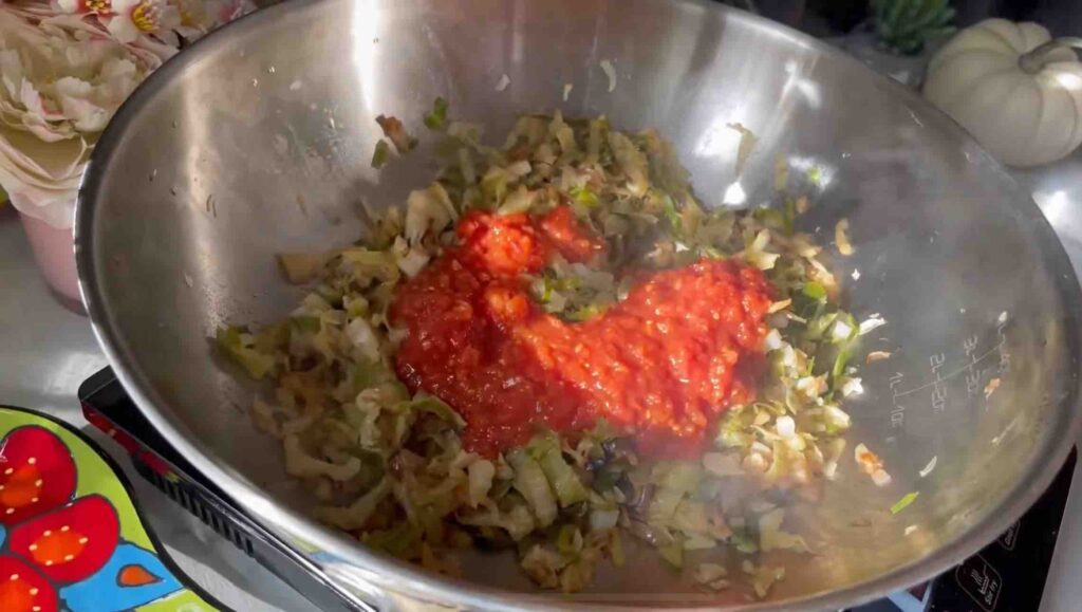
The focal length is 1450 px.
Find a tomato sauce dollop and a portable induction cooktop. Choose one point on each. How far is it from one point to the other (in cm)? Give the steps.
Tomato sauce dollop: at (585, 359), depth ≈ 52.6 cm
Portable induction cooktop: at (957, 588), depth ≈ 48.8 cm
Difference across the image ≈ 14.6 cm
Depth difference = 52.6 - 48.8 = 3.8 cm
Total distance = sqrt(difference across the image^2 + depth difference^2) = sqrt(14.6^2 + 3.8^2) = 15.1 cm
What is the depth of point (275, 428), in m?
0.492
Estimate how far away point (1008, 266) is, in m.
0.510
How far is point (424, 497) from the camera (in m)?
0.491
